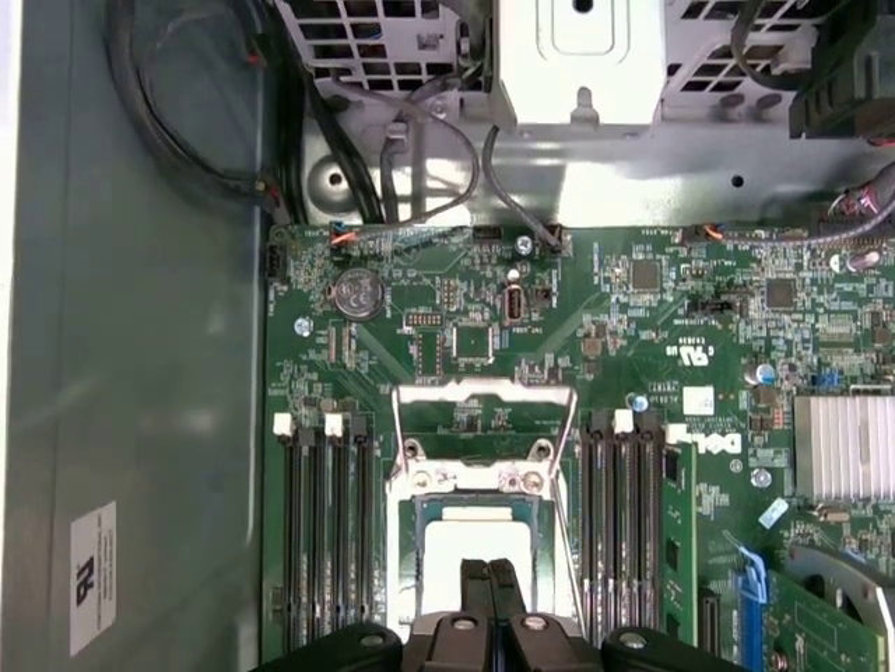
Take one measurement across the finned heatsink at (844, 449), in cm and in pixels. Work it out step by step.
Real size ≈ 4.2 cm
Edge pixels: (844, 395), (844, 499)
Apparent size = 499 - 395 = 104 px
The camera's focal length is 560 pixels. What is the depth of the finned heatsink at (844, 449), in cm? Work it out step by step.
Depth = focal length × real size / apparent size = 560 × 4.2 / 104 = 22.6 cm
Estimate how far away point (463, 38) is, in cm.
20.2
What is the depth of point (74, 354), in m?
0.121
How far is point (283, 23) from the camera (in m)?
0.205
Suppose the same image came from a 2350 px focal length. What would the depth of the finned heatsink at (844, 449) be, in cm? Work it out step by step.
Depth = focal length × real size / apparent size = 2350 × 4.2 / 104 = 94.9 cm
